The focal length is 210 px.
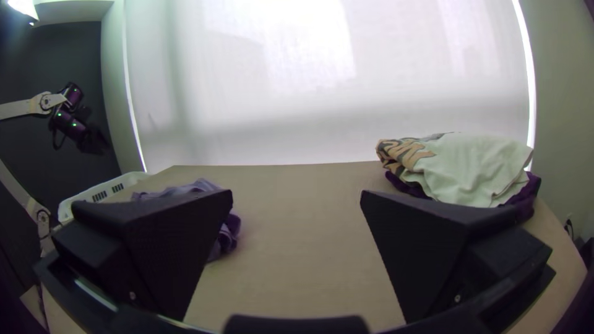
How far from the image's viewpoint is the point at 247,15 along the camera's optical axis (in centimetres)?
62.1

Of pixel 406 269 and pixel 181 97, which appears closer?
pixel 406 269

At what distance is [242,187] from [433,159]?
44.4 centimetres

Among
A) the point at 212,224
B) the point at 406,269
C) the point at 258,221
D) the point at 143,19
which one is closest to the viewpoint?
the point at 406,269

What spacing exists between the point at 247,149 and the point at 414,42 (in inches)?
25.84

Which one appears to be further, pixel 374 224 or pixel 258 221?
pixel 258 221

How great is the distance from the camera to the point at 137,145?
106.2 centimetres

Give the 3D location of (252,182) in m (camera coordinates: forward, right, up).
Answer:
(0.547, -0.120, -0.108)

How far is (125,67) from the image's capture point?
3.079 feet

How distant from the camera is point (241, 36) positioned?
651 millimetres

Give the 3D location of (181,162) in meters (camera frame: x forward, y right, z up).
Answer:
(0.925, -0.565, -0.100)

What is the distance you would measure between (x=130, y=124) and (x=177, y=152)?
1.702 feet

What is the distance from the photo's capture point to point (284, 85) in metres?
0.650

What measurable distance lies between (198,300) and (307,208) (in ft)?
0.816

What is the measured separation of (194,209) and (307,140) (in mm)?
606

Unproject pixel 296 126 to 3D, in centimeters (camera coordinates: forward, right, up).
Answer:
(67.2, -0.3, 4.9)

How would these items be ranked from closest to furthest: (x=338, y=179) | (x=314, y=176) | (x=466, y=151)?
(x=466, y=151), (x=338, y=179), (x=314, y=176)

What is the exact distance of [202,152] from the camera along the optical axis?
2.795 feet

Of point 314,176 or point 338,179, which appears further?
point 314,176

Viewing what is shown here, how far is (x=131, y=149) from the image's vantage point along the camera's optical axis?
1.110m

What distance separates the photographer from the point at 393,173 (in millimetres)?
385

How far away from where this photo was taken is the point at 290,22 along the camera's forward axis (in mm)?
585

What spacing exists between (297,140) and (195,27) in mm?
618
